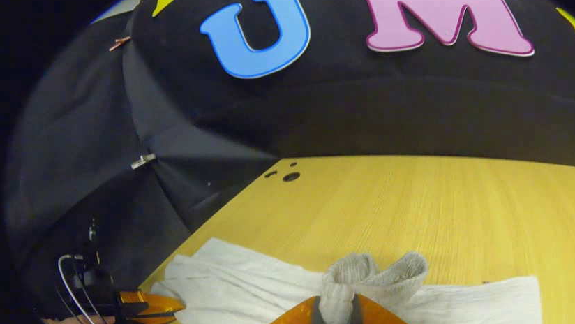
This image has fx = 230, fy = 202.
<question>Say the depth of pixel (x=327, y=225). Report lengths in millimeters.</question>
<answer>423 millimeters</answer>
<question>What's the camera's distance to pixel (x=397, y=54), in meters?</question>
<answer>0.409 meters</answer>
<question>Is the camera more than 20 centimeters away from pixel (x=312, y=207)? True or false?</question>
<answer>True</answer>
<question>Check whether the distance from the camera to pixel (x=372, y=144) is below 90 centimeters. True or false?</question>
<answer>True</answer>
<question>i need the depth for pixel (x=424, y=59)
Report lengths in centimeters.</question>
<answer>38.4 centimeters</answer>
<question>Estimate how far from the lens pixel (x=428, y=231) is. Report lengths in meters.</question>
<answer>0.304 meters</answer>
